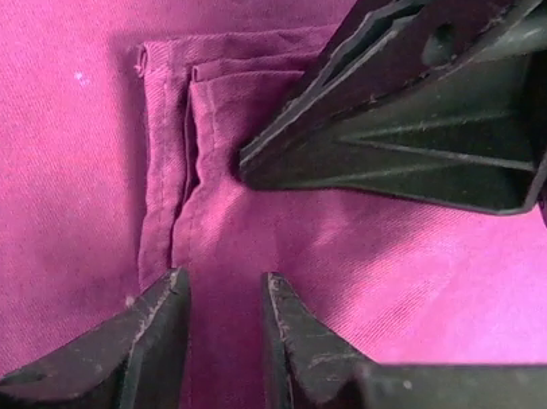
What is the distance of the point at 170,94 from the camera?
0.144 m

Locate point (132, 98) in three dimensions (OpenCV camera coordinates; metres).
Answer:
(-0.038, -0.028, 0.140)

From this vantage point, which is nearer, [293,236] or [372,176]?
[372,176]

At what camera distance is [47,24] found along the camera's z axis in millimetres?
125

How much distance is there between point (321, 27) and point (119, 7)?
6.5 centimetres

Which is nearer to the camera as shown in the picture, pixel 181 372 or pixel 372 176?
pixel 181 372

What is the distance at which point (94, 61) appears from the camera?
0.437ft

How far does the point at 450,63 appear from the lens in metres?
0.100

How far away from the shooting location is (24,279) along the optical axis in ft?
0.440

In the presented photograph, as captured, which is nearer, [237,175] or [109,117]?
[109,117]

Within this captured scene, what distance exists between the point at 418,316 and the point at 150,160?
11.2 centimetres

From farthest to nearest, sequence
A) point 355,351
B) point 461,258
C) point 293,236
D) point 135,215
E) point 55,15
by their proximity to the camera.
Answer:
point 461,258 > point 293,236 > point 135,215 > point 55,15 > point 355,351

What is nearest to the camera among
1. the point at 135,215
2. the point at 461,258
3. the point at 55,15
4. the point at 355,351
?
the point at 355,351

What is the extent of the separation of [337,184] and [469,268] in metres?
0.080

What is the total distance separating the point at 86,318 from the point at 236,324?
0.049 meters

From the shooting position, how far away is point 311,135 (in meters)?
0.136

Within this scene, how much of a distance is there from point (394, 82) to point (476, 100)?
2.6 centimetres

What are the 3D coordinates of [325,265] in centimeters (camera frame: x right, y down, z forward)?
(1.7, 2.0, 17.6)

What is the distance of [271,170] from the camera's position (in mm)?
153

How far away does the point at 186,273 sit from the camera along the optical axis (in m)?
0.146

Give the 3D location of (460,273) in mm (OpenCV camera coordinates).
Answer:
(70, 26, 201)

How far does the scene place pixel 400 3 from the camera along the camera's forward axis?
4.54 inches

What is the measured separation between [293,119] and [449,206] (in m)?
0.050
